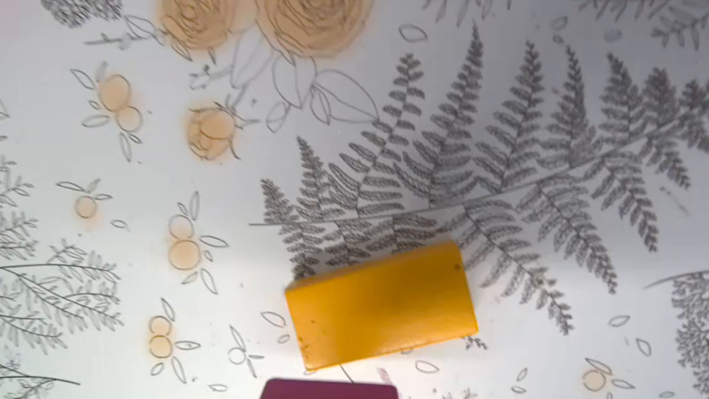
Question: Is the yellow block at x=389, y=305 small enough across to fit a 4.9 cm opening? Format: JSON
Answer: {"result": true}

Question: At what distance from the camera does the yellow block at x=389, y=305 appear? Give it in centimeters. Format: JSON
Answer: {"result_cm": 15.0}

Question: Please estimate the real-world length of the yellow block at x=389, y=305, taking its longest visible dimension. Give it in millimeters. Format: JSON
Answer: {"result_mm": 59}

